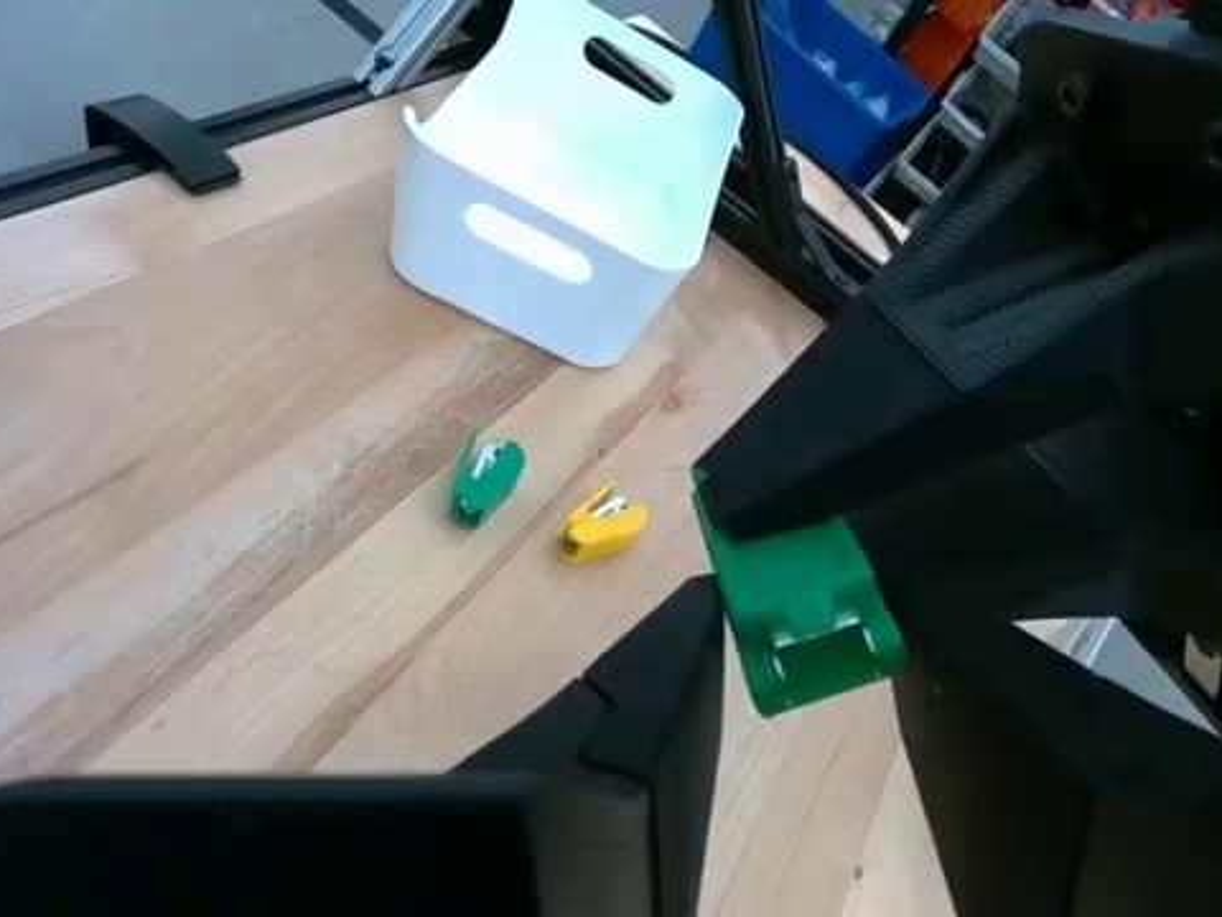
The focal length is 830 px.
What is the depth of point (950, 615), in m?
0.090
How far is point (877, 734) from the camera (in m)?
0.371
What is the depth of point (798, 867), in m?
0.318
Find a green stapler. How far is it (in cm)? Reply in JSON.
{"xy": [795, 615], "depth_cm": 9.1}
